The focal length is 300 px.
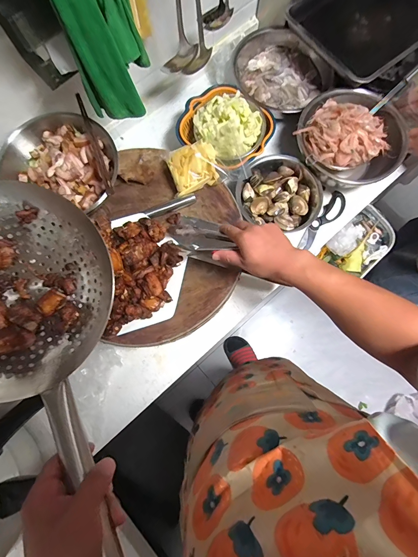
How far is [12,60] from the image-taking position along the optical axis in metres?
0.516

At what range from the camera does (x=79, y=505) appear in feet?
0.954

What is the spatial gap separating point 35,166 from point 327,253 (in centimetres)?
75.7

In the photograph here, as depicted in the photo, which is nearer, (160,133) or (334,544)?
(334,544)

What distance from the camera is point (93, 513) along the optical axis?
0.962 ft

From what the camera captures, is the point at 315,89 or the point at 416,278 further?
the point at 416,278

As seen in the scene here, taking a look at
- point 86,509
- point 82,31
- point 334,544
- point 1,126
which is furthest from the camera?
point 1,126

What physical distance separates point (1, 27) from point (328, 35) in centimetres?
90.6

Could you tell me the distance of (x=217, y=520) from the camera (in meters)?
0.320

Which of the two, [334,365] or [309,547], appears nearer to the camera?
[309,547]

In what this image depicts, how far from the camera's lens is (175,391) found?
1.462 m

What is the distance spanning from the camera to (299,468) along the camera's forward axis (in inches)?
11.85

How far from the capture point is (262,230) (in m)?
0.517

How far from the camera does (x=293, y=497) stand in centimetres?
28.0

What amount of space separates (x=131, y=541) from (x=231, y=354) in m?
0.917

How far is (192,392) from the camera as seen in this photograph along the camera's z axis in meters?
1.460

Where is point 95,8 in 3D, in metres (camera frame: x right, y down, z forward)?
(-0.150, -0.358, 0.392)

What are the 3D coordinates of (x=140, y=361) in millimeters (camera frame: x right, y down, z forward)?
(-161, 194, 692)

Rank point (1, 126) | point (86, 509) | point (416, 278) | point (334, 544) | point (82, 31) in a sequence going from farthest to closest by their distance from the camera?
point (416, 278)
point (1, 126)
point (82, 31)
point (86, 509)
point (334, 544)

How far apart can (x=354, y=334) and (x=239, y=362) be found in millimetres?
1055

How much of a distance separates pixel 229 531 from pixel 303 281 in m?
0.329

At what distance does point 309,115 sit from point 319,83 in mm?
170

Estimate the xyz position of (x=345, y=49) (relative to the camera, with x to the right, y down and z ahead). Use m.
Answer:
(0.425, -0.715, 0.923)
